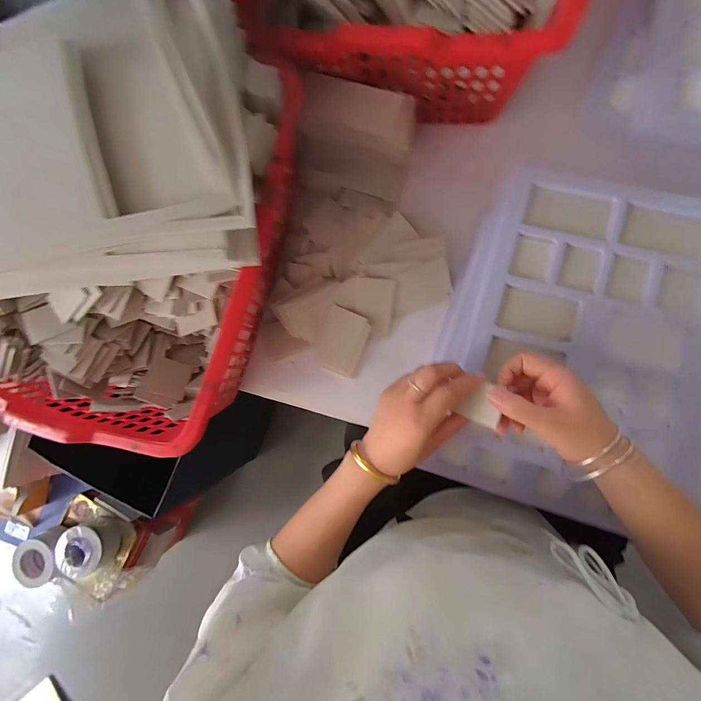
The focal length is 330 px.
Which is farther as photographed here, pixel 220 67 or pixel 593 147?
pixel 593 147

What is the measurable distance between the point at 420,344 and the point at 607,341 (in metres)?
0.232

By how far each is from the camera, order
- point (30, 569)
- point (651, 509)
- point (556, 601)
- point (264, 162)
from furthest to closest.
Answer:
point (30, 569) → point (264, 162) → point (651, 509) → point (556, 601)

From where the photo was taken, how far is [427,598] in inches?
9.98

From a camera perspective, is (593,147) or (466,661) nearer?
(466,661)

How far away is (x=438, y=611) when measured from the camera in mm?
243

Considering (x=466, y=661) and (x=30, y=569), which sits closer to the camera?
(x=466, y=661)

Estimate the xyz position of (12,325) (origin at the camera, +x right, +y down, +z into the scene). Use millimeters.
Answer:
(-433, -32, 429)

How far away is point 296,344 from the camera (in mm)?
514

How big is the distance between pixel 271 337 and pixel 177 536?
1.062 m

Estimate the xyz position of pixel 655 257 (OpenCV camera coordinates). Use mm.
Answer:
(353, -108, 388)

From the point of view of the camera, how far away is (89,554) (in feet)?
2.910

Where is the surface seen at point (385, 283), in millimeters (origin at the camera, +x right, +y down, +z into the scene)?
(50, -94, 473)

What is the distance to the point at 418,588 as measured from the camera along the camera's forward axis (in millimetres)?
262

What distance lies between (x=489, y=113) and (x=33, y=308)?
659mm

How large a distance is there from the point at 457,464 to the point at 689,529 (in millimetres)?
211

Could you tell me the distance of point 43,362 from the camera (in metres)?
0.433

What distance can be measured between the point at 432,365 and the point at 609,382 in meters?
0.240

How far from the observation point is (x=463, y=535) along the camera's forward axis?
1.136 feet

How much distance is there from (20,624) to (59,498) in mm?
629

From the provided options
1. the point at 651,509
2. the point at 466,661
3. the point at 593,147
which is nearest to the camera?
the point at 466,661

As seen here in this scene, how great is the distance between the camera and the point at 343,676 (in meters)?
0.212

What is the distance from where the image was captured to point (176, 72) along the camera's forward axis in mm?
294
